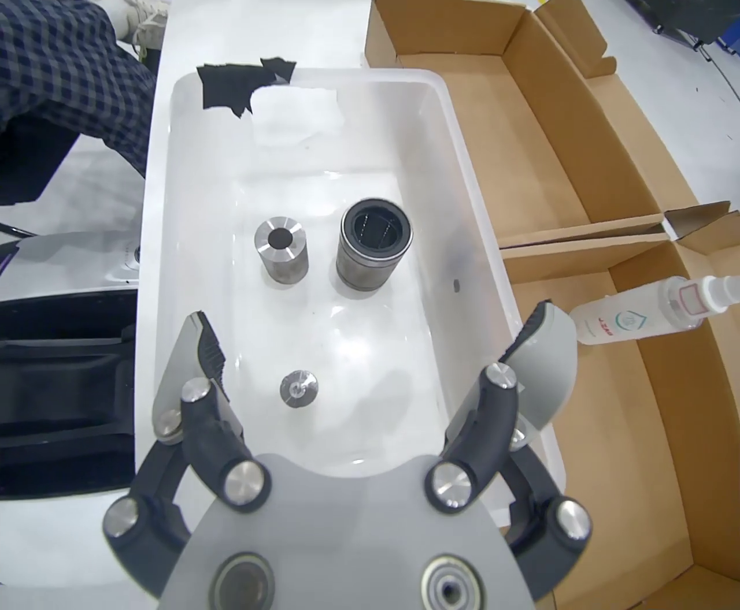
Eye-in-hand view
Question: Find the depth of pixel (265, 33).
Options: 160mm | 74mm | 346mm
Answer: 346mm

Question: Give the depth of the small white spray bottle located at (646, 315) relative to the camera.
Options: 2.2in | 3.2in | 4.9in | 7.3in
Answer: 7.3in

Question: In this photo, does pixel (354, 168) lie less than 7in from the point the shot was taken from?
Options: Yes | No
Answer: No

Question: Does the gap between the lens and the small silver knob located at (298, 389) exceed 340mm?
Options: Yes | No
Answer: No

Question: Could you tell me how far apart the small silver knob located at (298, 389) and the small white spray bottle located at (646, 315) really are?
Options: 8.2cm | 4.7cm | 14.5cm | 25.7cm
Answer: 25.7cm

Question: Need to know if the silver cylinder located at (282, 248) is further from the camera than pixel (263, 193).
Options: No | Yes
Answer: No

